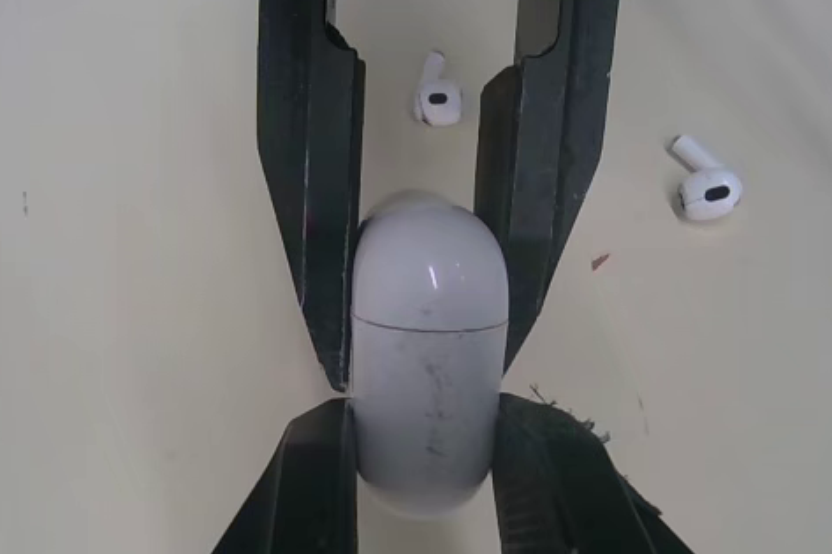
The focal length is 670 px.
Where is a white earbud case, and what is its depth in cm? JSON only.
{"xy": [430, 352], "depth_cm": 8.2}
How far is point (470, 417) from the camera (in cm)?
8.5
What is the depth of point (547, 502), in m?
0.070
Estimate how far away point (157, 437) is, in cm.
22.5
